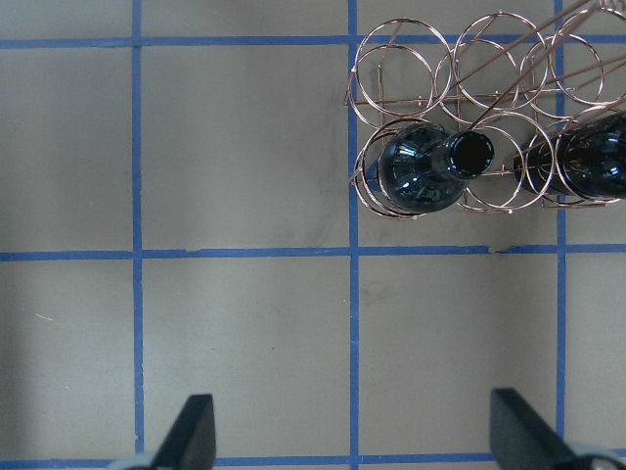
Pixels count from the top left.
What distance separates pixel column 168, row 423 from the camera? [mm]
roughly 514 mm

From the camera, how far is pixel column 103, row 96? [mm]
roughly 507 mm

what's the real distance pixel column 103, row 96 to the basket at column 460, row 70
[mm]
roughly 405 mm

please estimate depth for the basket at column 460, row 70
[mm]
roughly 515 mm

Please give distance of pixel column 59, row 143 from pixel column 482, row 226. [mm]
roughly 488 mm

